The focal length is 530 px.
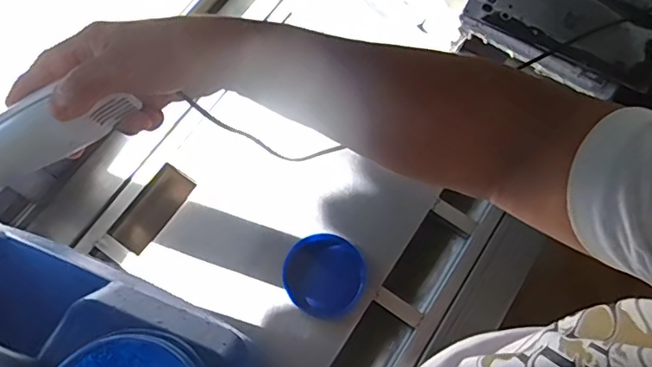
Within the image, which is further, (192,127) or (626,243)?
(192,127)

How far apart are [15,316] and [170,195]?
442 millimetres

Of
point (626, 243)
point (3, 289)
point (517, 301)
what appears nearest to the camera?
point (626, 243)

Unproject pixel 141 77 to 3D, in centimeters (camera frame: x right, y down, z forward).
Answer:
(-13.1, -7.5, 37.5)

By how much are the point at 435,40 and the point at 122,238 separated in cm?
66.3

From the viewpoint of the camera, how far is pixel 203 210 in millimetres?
850

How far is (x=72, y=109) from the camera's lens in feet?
1.11

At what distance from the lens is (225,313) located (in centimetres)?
81.2

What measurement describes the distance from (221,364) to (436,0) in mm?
779

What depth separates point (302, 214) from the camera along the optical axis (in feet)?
2.96

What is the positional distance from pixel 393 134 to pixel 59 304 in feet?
1.02

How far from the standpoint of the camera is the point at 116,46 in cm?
36.3

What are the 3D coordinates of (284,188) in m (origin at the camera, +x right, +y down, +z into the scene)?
(-0.071, 0.008, 0.894)

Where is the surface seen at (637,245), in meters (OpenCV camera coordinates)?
(0.167, 0.034, 0.284)

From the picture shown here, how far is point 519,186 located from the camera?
1.187 feet

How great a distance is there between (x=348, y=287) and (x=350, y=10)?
1.920 feet

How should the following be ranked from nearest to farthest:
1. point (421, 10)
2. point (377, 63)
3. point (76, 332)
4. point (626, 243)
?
point (626, 243)
point (377, 63)
point (76, 332)
point (421, 10)

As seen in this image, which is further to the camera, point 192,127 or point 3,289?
point 192,127

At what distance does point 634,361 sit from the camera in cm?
25.6

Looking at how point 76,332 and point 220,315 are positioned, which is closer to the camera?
point 76,332

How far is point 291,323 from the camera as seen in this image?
0.81m

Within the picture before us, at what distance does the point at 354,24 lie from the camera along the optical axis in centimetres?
111.4

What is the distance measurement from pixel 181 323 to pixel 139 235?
1.519 ft
